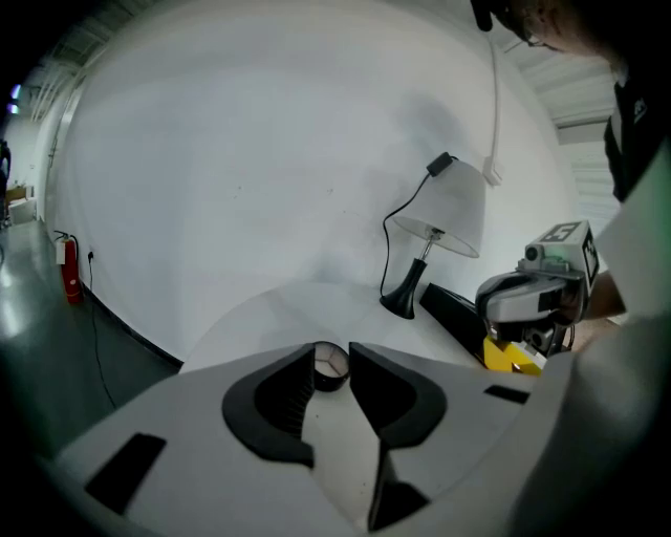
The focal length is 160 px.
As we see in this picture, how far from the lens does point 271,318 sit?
0.189m

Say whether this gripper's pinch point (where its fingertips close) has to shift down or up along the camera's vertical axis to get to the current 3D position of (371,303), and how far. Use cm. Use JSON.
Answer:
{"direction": "down", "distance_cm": 3.1}

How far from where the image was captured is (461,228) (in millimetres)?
231

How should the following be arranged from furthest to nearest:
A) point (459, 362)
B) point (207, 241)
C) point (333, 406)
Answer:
point (207, 241), point (459, 362), point (333, 406)

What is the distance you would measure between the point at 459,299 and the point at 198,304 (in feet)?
2.867

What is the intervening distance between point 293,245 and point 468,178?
0.440m

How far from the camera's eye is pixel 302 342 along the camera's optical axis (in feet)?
0.559

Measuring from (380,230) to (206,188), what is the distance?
52.3cm

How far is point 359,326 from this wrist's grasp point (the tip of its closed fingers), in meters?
0.147

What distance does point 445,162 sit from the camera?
23.6 cm

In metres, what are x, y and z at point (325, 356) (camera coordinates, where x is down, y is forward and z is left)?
(0.089, 0.146, 0.008)

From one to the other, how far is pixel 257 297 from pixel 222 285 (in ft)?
1.030

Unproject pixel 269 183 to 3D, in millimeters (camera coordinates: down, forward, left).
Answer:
(-225, 375, 169)

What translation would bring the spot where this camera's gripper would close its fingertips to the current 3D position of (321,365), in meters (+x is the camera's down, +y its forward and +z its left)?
(0.040, 0.026, 0.019)

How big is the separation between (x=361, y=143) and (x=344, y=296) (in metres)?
0.410

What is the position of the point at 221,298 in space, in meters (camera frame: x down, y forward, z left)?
(0.099, 0.440, 0.358)

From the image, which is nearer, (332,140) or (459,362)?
(459,362)

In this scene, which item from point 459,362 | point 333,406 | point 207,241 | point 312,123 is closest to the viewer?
point 333,406

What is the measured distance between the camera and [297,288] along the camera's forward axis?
295 millimetres

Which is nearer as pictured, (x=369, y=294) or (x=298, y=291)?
(x=298, y=291)

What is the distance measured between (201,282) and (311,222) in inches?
15.96

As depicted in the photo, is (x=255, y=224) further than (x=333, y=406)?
Yes

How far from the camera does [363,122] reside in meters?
0.346

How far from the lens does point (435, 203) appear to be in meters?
0.252

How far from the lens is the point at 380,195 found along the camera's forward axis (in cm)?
41.3

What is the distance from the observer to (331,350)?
15.3 centimetres

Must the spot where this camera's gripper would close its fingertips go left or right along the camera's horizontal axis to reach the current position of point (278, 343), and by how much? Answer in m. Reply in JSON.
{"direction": "left", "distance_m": 0.067}
